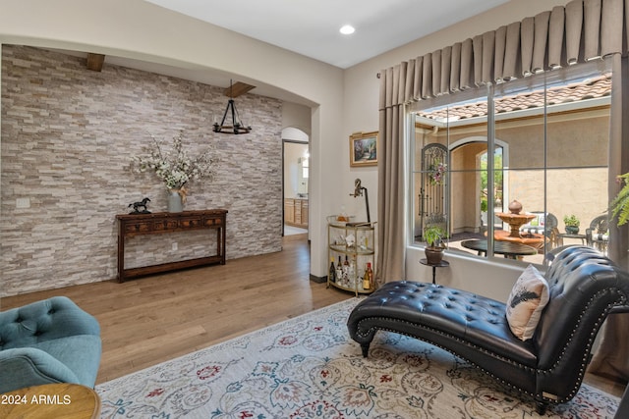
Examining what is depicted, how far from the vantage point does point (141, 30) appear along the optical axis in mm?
2752

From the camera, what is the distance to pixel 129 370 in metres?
2.26

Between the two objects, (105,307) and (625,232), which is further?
(105,307)

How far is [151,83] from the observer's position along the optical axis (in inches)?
184

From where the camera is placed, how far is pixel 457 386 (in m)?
2.05

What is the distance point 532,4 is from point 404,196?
2.04 meters

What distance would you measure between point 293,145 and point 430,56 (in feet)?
26.5

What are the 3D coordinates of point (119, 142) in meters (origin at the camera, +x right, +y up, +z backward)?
(-2.84, 0.97, -4.46)

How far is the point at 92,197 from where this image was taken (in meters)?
4.30

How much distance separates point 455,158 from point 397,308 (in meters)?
1.94

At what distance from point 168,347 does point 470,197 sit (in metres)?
3.23

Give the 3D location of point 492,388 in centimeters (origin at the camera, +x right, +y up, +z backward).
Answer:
(118, -119, -203)

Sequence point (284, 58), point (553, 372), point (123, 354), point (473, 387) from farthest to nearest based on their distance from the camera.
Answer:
point (284, 58), point (123, 354), point (473, 387), point (553, 372)

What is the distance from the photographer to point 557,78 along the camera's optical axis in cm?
259

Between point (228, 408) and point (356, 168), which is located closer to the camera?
point (228, 408)

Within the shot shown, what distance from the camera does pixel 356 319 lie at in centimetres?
236

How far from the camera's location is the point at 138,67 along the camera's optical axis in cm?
445

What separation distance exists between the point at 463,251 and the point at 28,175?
5324 mm

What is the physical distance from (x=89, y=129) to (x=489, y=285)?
5307 millimetres

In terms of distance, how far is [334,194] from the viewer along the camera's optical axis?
172 inches

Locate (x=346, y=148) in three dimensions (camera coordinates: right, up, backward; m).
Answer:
(0.46, 0.87, -4.37)

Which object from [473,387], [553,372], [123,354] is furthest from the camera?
[123,354]

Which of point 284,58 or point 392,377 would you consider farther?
point 284,58
